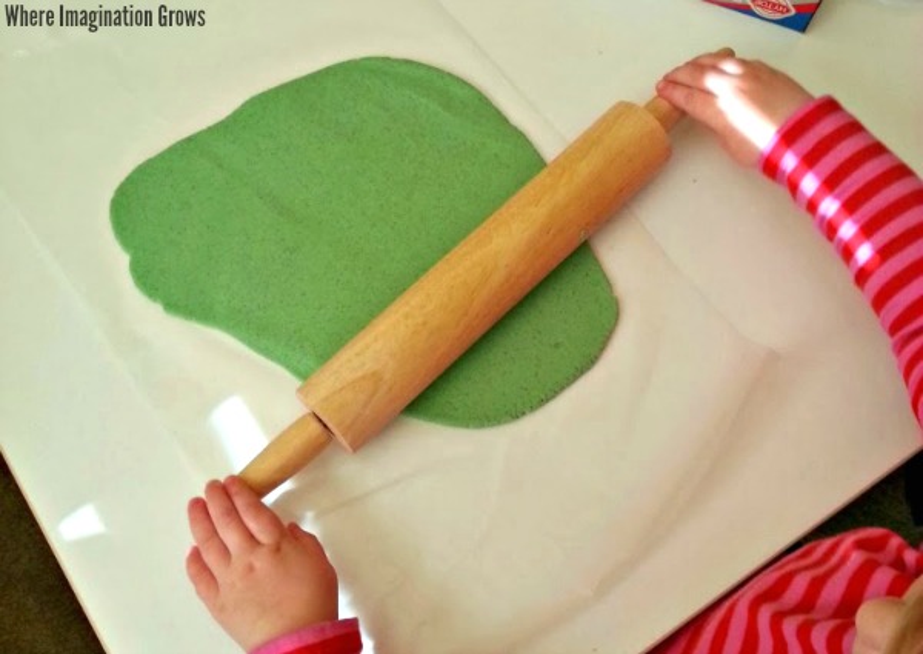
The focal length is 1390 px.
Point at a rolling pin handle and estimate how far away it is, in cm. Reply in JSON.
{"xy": [286, 454], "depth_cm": 74.5}
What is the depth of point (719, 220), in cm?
86.1
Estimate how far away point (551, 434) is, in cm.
79.3
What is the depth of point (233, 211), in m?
0.825
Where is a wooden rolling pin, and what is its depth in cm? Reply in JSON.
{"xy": [471, 290], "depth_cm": 78.1}
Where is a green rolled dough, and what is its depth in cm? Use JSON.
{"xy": [356, 230], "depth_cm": 82.6}
